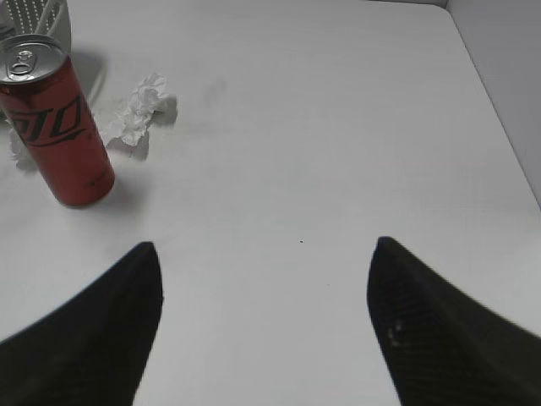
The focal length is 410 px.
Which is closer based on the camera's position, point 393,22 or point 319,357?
point 319,357

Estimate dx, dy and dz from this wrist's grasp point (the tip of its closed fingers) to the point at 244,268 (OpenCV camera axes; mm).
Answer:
(-22, 42, 223)

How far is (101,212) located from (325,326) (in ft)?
0.71

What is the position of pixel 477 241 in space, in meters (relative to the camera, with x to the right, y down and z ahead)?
(0.184, 0.048, 0.375)

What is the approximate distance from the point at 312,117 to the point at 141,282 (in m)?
0.38

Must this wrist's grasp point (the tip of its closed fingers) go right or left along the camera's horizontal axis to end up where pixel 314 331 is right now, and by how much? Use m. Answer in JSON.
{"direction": "right", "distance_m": 0.033}

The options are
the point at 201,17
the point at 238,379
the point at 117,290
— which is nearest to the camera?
the point at 117,290

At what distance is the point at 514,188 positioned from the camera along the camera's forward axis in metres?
0.42

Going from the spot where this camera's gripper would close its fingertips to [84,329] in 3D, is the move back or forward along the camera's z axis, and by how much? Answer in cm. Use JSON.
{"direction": "back", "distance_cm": 4.5}

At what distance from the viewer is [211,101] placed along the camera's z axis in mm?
470

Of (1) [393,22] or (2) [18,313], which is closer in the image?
(2) [18,313]

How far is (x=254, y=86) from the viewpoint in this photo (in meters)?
0.49

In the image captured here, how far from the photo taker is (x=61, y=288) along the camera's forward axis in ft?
1.06

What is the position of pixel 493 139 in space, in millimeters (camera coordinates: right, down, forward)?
(242, -53, 458)

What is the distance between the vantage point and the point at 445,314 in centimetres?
8.0

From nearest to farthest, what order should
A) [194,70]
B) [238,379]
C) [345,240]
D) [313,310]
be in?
1. [238,379]
2. [313,310]
3. [345,240]
4. [194,70]

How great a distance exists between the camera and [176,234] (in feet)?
1.18

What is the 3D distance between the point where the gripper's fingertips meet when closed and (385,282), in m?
0.03

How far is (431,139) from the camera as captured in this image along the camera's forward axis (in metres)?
0.45

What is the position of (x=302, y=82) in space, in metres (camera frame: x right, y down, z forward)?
(0.036, -0.127, 0.502)

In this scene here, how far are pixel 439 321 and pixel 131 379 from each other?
70 mm

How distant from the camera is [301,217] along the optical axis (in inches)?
14.93

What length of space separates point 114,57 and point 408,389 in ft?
1.68

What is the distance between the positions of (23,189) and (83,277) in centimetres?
11.4

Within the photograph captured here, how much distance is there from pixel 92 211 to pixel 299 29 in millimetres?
370

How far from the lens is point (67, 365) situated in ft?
0.22
